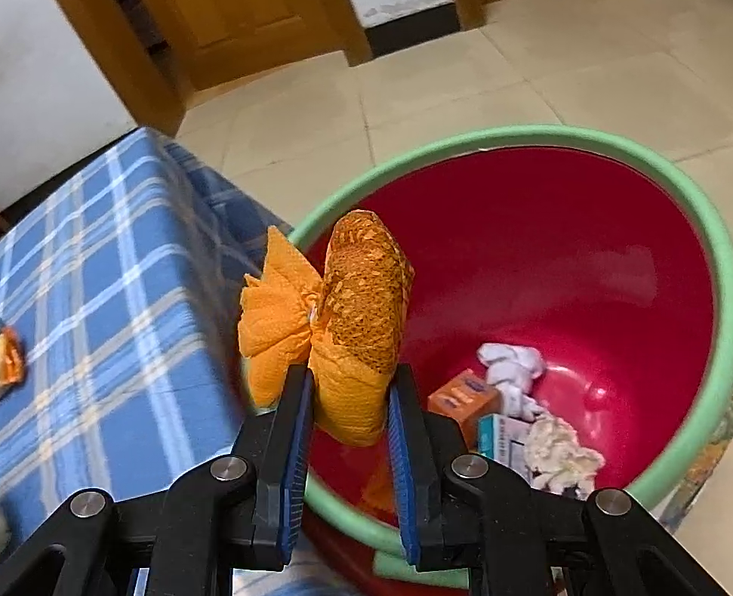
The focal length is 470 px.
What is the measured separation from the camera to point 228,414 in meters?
0.179

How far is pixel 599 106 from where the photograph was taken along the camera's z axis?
40.61 inches

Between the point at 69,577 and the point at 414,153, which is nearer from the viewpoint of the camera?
the point at 69,577

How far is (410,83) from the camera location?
1.369m

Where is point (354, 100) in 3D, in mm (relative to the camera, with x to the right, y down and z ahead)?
(-37, -634, 1416)

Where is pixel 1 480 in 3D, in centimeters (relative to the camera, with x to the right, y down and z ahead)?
(-21.0, 11.2, 19.5)

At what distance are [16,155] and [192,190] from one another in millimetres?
1945

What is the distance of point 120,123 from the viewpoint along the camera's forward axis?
5.401 ft

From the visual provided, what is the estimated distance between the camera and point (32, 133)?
61.91 inches

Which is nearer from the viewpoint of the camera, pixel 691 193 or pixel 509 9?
pixel 691 193

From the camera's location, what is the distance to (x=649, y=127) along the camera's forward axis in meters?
0.934

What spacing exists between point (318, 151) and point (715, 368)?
1.273 metres

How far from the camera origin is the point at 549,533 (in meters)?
0.068

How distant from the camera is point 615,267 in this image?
28.6 centimetres

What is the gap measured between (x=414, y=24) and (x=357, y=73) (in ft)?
0.924

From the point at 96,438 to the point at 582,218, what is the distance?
0.308m

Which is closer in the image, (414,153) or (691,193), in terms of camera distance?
(691,193)
